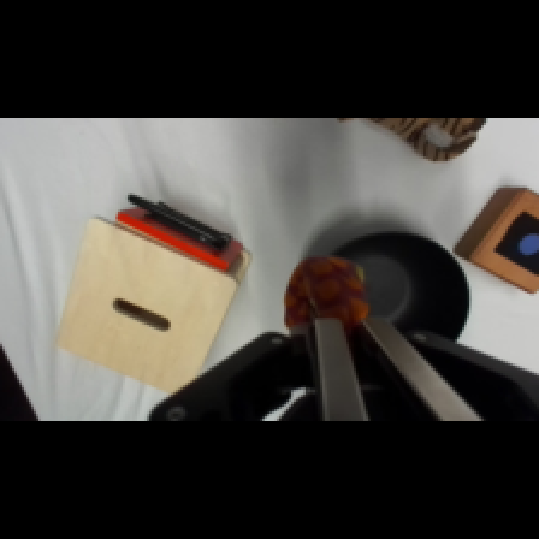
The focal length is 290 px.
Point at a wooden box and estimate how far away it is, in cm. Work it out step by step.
Pixel: (138, 306)
Opposite edges: (74, 285), (220, 325)
Apparent size = sqrt((220 - 74)^2 + (325 - 285)^2) = 151 px
Real size ≈ 14.9 cm
Distance = focal length * real size / apparent size = 290 * 14.9 / 151 = 28.6 cm
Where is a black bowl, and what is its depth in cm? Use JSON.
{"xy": [412, 282], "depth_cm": 36.3}
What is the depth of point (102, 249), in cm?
27.4
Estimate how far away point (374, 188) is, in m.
0.34
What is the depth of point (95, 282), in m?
0.28
